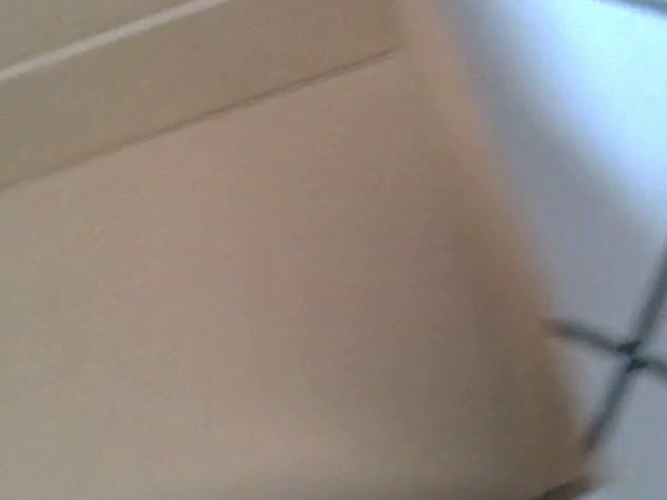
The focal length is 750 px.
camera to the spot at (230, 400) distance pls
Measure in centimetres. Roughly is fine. approx. 20 cm
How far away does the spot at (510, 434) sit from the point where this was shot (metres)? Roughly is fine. approx. 0.18 m
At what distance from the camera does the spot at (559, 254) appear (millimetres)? approx. 195 mm
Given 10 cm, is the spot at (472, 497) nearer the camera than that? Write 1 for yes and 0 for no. 0
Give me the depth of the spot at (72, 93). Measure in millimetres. approx. 225 mm
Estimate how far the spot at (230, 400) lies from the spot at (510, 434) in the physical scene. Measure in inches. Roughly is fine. approx. 3 in
